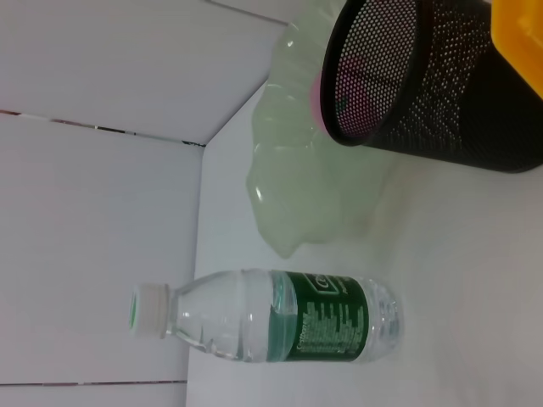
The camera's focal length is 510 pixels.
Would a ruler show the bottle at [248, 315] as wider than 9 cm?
nope
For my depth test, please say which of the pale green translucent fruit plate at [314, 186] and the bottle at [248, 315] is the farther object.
the pale green translucent fruit plate
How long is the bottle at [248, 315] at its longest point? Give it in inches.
about 7.0 in
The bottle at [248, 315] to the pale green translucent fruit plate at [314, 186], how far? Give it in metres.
about 0.186 m
